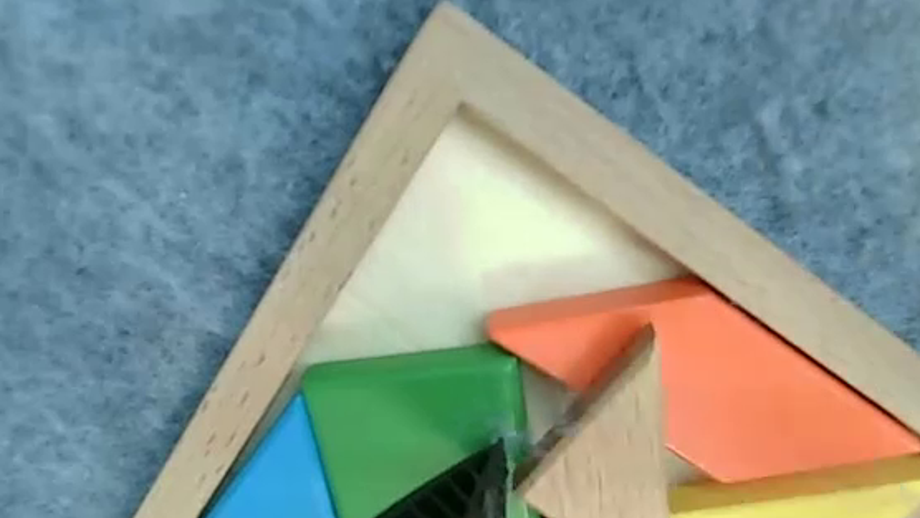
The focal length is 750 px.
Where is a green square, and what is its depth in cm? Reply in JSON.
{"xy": [399, 416], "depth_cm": 12.3}
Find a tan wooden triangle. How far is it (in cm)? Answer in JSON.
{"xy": [593, 480], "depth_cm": 11.8}
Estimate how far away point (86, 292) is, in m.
0.123
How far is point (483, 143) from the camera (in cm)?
11.0
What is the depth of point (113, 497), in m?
0.141
